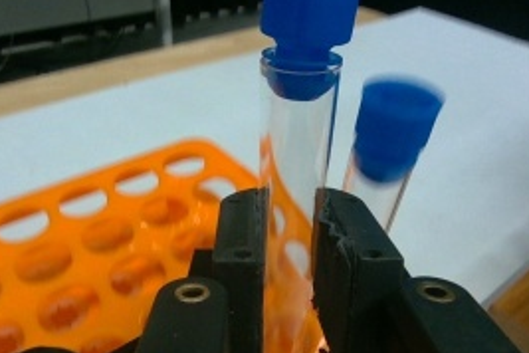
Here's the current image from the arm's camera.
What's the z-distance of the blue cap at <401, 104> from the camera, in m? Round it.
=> approximately 0.09 metres
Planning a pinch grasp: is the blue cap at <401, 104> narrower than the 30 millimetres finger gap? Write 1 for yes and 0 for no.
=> 1
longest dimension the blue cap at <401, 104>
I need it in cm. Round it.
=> approximately 2 centimetres
